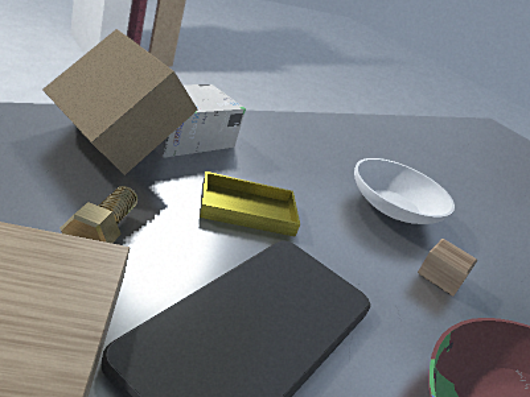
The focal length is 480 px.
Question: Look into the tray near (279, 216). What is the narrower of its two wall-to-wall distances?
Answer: Around 0.040 m.

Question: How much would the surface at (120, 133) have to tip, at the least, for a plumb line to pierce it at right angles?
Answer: Around 90 degrees.

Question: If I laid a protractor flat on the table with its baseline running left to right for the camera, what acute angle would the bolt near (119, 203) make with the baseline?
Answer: Around 77 degrees.

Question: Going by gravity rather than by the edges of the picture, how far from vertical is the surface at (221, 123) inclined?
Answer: Around 0 degrees.

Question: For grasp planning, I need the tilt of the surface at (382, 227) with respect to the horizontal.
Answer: Around 0 degrees.

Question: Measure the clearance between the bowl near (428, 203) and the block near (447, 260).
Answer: Around 0.023 m.

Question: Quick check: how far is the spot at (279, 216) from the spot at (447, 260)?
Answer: Around 0.119 m.

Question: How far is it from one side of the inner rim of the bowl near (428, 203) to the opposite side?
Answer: Around 0.084 m.

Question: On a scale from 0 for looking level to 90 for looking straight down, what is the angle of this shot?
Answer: Around 31 degrees.

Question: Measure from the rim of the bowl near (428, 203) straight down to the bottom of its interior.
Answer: Around 0.020 m.

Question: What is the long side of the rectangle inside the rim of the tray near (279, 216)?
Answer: Around 0.065 m.

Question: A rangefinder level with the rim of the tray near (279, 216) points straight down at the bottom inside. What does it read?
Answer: Around 0.009 m.

